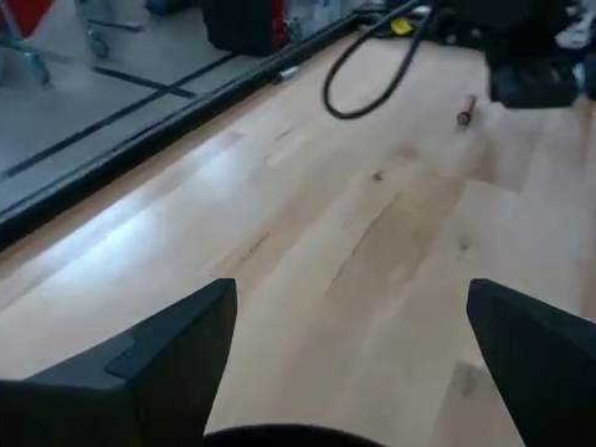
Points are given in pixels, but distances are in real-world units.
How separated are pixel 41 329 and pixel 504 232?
0.327m

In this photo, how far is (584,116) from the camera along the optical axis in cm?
42.3

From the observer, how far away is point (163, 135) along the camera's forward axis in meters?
0.408

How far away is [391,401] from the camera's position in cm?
21.1

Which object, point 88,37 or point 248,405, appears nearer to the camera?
point 248,405

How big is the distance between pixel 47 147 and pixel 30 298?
1.934m

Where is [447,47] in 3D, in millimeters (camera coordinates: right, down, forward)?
(222, -260, 585)

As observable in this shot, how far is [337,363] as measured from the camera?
22.9 cm

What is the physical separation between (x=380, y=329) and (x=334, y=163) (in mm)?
183

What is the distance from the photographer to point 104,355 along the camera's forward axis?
0.215ft

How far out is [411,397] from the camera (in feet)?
0.694

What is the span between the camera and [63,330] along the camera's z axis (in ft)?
0.841

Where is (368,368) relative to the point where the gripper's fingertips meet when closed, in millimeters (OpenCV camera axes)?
(25, 62, 117)

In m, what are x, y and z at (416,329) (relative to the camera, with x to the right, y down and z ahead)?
(0.073, 0.065, 0.242)

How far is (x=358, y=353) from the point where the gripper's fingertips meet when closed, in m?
0.137

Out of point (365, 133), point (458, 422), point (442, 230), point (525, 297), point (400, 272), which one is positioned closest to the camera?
point (525, 297)

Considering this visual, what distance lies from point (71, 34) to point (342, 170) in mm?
3145

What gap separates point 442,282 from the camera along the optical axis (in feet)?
0.877

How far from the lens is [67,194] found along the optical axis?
1.132 feet

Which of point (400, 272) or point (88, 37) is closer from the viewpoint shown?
point (400, 272)

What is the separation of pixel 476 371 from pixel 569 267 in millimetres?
115

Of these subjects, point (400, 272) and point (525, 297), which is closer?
point (525, 297)

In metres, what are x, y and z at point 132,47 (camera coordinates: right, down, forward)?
(-1.137, -1.211, 2.813)

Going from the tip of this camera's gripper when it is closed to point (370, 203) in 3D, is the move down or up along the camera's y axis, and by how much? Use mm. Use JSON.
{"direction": "up", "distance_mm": 37}

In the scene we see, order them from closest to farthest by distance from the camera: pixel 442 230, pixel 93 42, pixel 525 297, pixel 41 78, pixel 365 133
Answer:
pixel 525 297, pixel 442 230, pixel 365 133, pixel 41 78, pixel 93 42

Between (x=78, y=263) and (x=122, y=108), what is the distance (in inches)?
82.70

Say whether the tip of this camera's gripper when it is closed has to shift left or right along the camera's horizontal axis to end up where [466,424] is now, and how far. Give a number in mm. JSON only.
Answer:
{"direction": "right", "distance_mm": 71}
